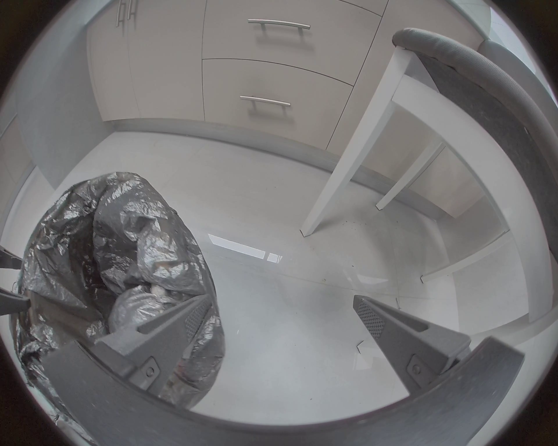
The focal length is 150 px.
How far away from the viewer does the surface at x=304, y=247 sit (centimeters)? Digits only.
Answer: 39.2
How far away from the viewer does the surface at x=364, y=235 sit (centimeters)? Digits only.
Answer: 45.5
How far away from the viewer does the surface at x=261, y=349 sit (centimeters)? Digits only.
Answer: 24.7
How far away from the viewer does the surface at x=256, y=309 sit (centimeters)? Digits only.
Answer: 29.0
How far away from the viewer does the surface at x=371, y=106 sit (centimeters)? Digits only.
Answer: 14.8
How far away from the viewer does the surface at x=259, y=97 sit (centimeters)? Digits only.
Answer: 35.9
